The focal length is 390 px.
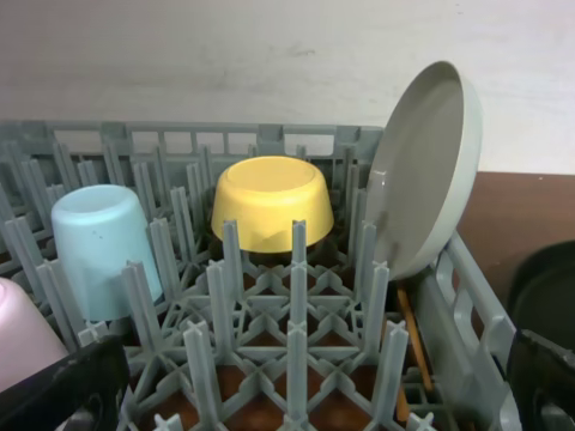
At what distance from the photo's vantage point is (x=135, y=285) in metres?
0.257

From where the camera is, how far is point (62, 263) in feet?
0.887

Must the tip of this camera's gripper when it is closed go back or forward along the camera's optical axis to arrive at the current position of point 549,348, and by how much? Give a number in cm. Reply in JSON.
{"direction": "back", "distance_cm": 1.9}

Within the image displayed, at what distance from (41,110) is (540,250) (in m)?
0.717

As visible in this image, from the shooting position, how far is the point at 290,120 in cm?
59.5

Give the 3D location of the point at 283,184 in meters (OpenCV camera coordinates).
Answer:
(-0.003, -0.026, 0.338)

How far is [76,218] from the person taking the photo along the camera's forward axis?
0.888 feet

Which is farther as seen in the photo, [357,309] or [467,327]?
[357,309]

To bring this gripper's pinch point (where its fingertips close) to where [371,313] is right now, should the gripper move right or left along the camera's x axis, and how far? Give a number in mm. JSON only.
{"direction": "right", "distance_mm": 51}

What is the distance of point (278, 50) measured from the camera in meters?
0.548

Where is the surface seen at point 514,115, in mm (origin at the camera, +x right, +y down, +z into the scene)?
(341, -150, 555)

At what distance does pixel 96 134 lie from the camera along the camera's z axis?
0.513 m

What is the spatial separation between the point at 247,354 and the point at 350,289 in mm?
117

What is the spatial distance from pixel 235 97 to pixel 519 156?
452mm

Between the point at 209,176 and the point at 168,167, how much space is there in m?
0.053

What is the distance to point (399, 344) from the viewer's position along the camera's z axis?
20.1 cm

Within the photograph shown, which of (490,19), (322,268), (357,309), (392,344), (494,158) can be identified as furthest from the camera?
(494,158)

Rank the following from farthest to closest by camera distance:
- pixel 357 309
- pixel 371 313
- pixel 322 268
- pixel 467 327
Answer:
1. pixel 322 268
2. pixel 357 309
3. pixel 371 313
4. pixel 467 327

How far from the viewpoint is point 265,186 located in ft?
1.107

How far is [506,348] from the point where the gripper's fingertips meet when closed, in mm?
145

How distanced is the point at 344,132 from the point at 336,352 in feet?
0.925

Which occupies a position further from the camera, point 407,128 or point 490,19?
point 490,19

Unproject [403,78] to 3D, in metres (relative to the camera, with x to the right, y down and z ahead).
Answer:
(0.167, -0.197, 0.547)

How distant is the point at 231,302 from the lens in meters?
0.330

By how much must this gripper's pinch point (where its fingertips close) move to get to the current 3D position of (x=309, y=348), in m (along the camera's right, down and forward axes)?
(0.010, 0.064, 0.191)

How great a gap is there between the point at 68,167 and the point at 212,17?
0.883 ft

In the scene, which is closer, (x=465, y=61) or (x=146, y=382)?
(x=146, y=382)
